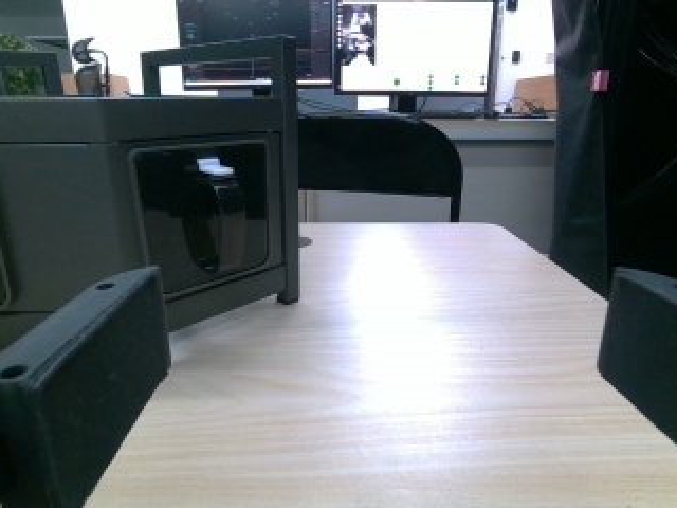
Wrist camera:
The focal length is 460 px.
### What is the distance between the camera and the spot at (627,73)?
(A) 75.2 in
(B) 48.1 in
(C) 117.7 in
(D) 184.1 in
B

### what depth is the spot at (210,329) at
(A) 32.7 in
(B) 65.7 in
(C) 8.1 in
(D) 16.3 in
C

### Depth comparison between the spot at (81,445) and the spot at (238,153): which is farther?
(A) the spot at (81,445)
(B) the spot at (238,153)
B

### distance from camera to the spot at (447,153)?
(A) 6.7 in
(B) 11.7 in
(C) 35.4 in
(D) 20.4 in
C

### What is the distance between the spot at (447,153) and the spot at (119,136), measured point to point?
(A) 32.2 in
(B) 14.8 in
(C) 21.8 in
A

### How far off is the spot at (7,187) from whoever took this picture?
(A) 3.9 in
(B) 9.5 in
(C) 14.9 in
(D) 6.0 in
D

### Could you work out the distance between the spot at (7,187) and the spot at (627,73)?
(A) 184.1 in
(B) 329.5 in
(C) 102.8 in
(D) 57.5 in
D

